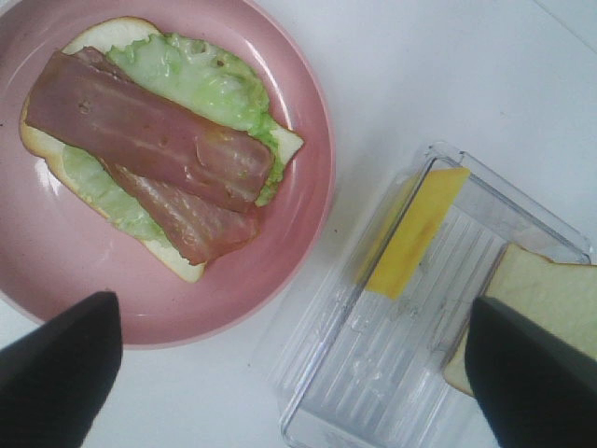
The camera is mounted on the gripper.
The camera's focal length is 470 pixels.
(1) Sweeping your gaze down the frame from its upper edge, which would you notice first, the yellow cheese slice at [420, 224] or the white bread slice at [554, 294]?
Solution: The yellow cheese slice.
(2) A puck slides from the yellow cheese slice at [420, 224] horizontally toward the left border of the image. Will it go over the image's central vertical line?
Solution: Yes.
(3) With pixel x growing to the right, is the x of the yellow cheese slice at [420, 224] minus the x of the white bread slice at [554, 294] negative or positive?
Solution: Negative.
